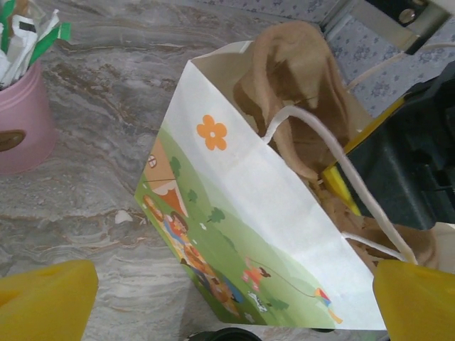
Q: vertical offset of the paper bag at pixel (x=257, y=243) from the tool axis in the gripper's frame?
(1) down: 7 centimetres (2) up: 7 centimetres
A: 1
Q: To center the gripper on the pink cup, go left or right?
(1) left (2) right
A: 1
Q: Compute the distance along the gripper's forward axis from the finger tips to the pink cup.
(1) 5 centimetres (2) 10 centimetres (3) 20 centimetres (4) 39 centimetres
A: 3
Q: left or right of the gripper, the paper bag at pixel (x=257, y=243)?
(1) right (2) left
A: 1
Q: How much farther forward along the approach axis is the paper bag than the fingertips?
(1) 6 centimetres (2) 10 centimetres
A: 2
